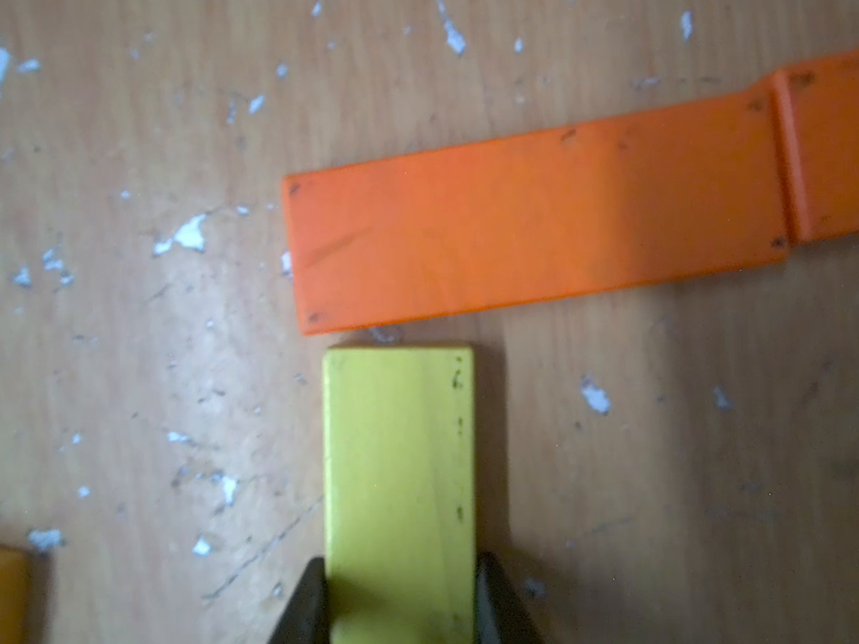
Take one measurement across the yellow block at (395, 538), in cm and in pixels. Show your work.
Real span ≈ 2.8 cm
Endpoints: (326, 539), (474, 538)
Apparent span = √((474 - 326)² + (539 - 538)²) = 148 px
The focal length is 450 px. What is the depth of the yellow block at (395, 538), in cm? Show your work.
Distance = focal length · real span / apparent span = 450 · 2.8 / 148 = 8.5 cm
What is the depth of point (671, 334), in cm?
9.2
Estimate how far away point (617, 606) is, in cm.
9.5
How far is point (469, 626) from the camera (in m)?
0.08
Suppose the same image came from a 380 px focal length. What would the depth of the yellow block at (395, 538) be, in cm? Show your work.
Distance = focal length · real span / apparent span = 380 · 2.8 / 148 = 7.2 cm
